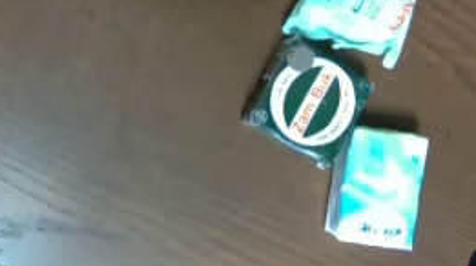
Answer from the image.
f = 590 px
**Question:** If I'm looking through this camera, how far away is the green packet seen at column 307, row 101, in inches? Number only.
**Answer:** 14.9

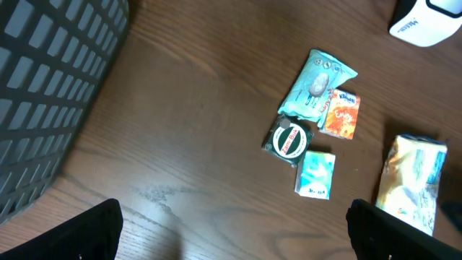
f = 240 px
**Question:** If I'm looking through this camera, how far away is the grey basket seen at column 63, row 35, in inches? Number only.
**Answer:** 8.2

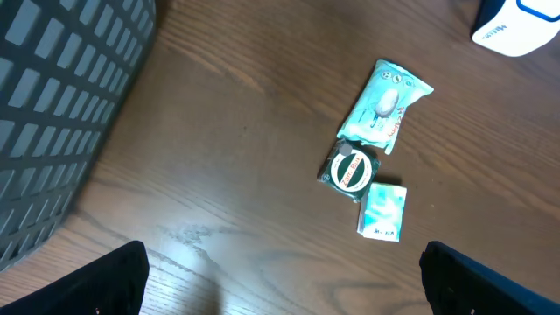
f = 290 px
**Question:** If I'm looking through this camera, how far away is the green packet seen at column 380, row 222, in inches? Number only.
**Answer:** 14.8

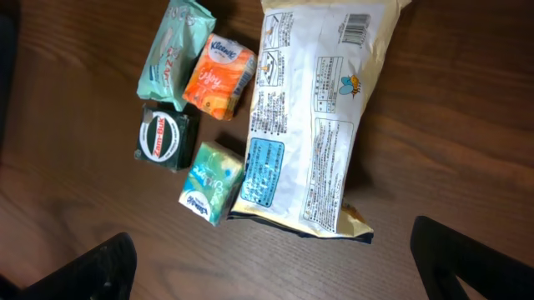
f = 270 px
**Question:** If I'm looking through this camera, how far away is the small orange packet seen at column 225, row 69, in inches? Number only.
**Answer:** 10.2

